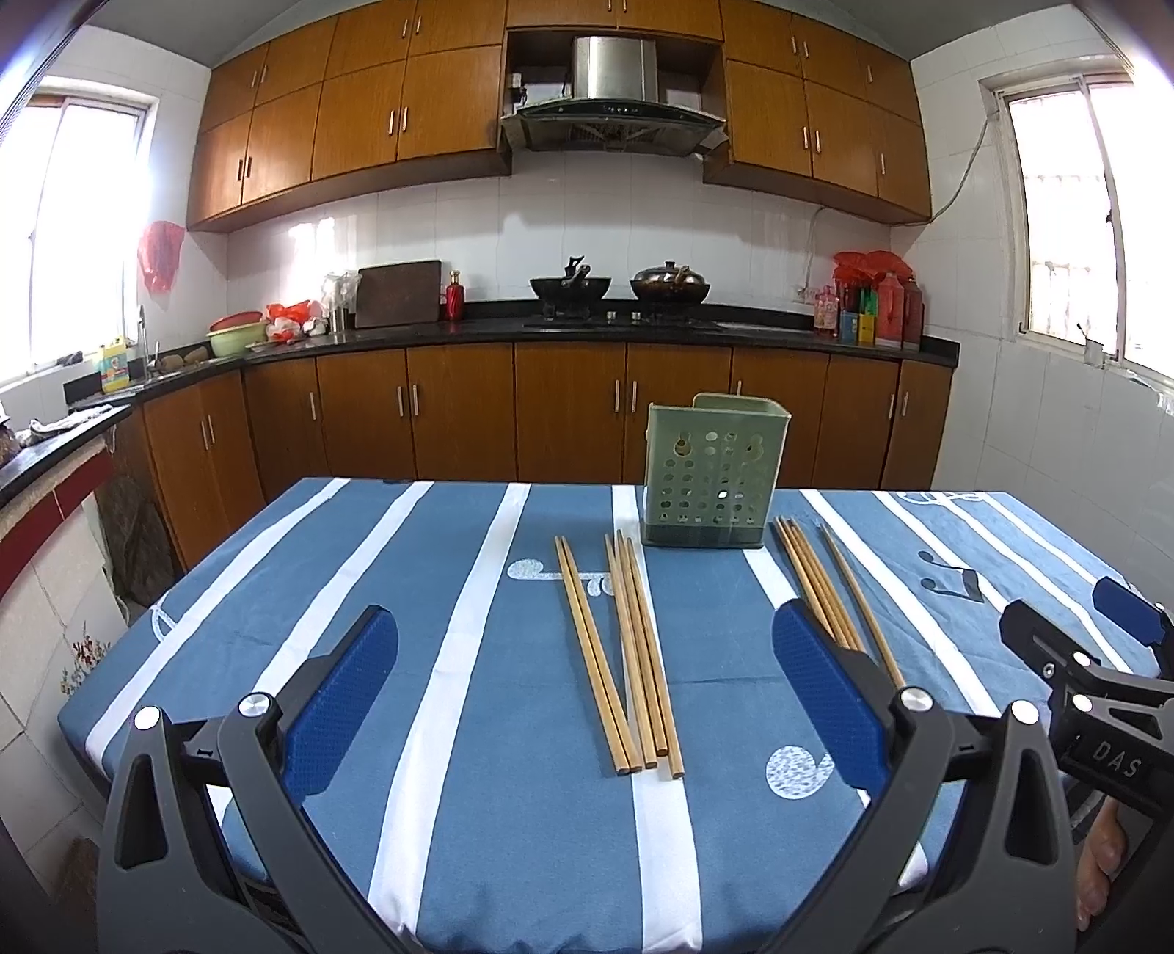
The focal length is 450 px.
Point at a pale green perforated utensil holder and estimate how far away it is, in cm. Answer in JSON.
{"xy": [711, 472], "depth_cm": 41.2}
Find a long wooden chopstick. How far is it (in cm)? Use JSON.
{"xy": [613, 561], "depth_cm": 41.2}
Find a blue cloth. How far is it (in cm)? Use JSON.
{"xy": [536, 862], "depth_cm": 15.7}
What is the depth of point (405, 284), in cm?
179.7
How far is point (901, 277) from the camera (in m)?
1.618
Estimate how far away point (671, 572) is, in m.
0.403
